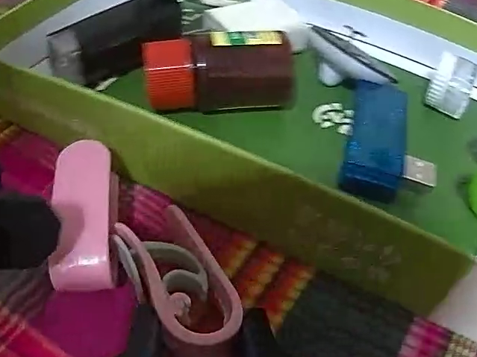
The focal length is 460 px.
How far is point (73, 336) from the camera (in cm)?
12.7
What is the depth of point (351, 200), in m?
0.110
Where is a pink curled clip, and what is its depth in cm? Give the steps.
Location: (175, 307)
Endpoints: (149, 301), (221, 269)
Size in the image = sqrt((221 - 149)**2 + (301 - 269)**2) = 79 px
True size ~ 2.1 cm
Distance from the camera = focal length * true size / size in the image = 460 * 2.1 / 79 = 12.2 cm
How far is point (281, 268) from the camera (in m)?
0.140
